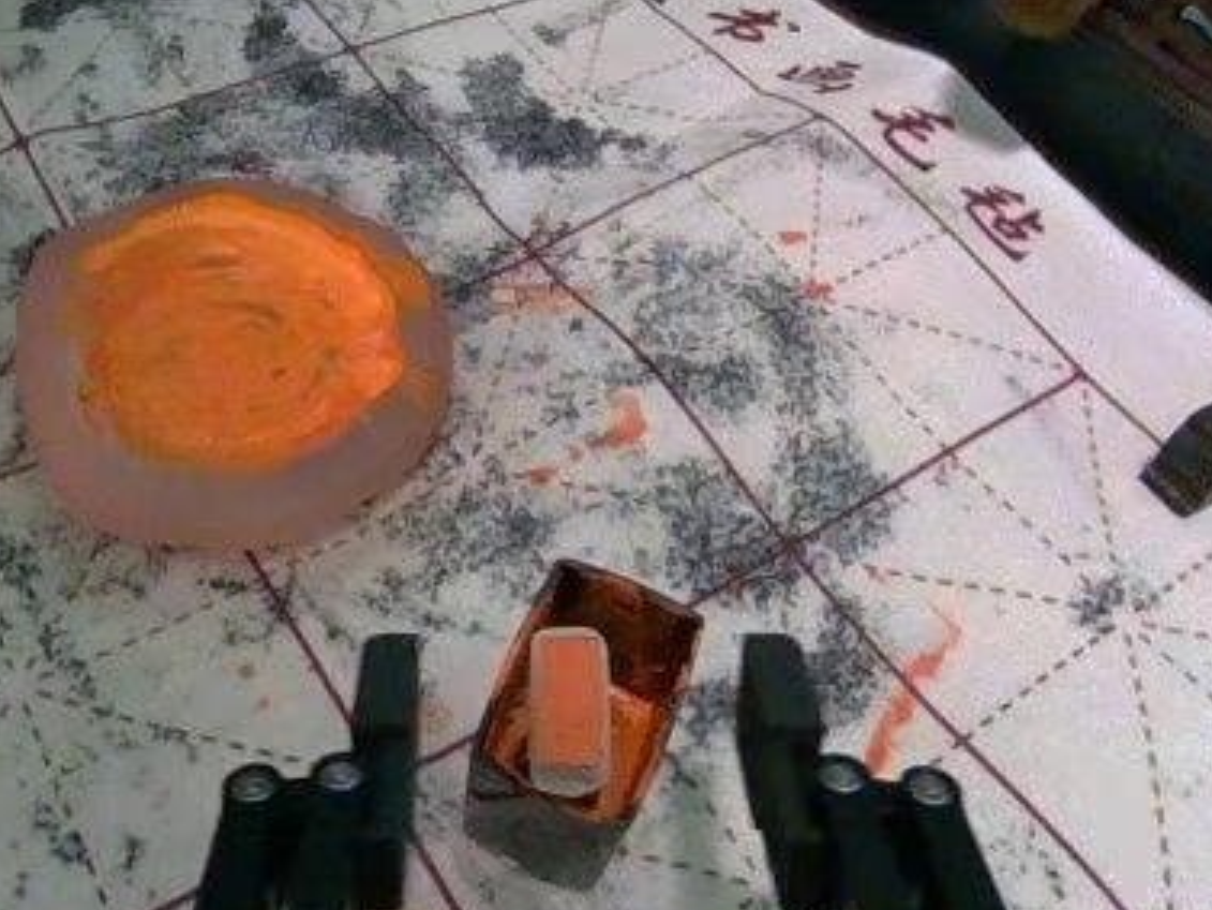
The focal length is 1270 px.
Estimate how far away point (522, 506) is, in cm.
26.7
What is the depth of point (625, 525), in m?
0.266
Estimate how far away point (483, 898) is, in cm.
21.5
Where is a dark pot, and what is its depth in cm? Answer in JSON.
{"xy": [551, 837], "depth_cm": 22.3}
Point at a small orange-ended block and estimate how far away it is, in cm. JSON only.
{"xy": [570, 709], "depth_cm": 16.9}
